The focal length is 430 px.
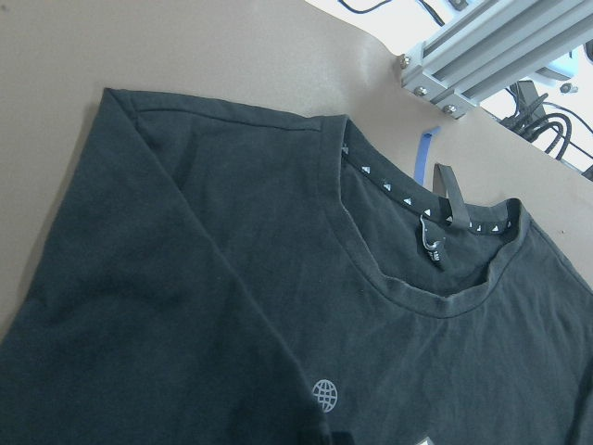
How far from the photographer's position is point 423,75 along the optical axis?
12.68 inches

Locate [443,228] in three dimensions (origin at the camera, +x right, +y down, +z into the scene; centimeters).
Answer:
(11.1, 0.3, 32.7)

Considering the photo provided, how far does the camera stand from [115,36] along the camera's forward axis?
23.9 centimetres

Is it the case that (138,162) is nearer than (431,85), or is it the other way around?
(138,162)

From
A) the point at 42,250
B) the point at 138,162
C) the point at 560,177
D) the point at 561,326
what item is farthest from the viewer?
the point at 560,177

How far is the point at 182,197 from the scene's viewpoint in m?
0.232

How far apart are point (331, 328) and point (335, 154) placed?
11.0cm

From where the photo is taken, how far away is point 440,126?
35.4cm

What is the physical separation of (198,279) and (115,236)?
0.047 metres

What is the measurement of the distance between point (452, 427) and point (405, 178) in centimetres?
17.4

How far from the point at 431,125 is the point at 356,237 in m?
0.133

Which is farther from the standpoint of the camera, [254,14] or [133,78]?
[254,14]

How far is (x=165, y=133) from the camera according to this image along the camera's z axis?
0.235 metres

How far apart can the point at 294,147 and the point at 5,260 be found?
16.7 cm

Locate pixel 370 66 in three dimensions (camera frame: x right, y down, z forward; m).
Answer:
(0.056, -0.122, 0.332)

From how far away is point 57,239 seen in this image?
198 mm

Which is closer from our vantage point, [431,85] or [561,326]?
[431,85]

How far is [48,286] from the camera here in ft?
0.628

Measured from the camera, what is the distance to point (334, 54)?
318 mm

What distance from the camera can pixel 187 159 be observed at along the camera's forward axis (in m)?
0.240

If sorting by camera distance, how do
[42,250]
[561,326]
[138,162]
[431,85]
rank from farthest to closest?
[561,326], [431,85], [138,162], [42,250]

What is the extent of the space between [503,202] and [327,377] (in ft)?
0.748

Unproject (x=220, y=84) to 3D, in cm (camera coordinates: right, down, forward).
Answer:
(-4.7, -8.6, 26.5)
